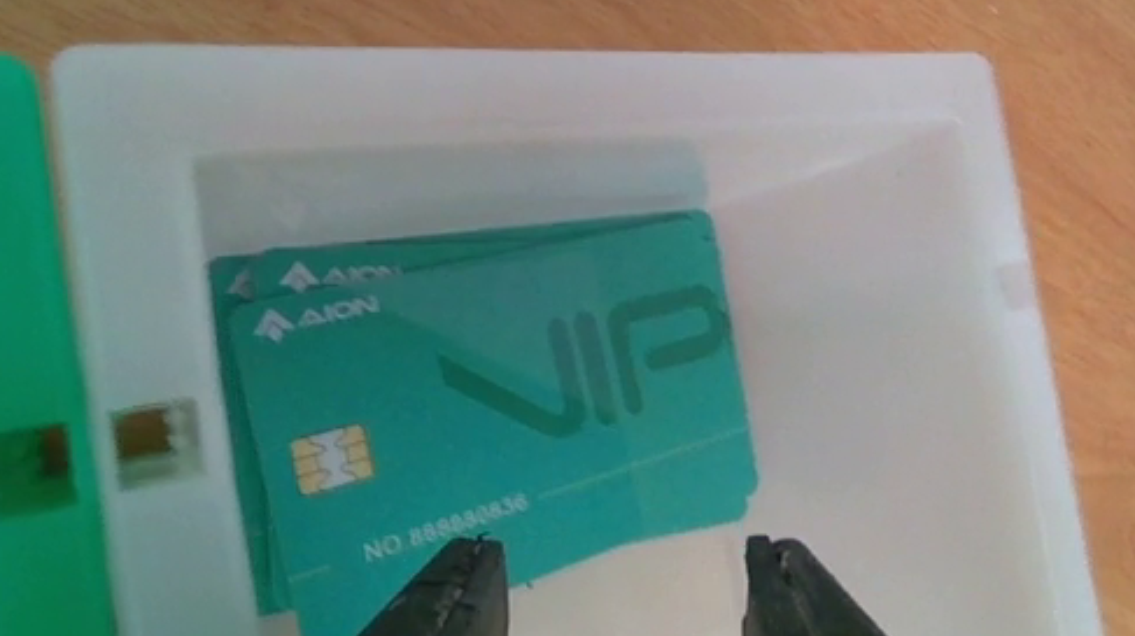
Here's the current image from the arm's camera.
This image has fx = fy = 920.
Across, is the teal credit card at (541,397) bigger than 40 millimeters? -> Yes.
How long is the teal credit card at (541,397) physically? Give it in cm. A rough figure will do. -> I make the teal credit card at (541,397) about 9 centimeters.
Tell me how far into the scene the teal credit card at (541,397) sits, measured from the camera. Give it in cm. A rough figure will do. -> That's 16 centimeters.
